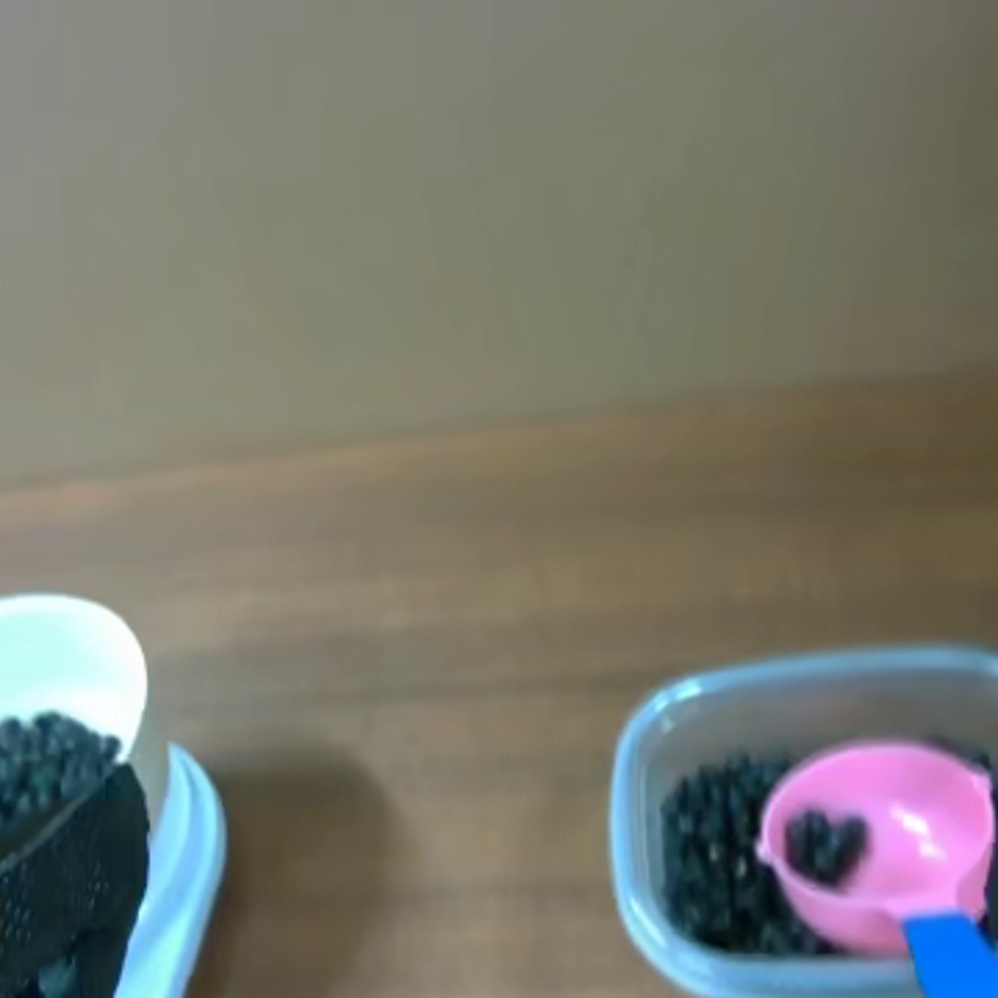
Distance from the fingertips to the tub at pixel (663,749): 24 cm.
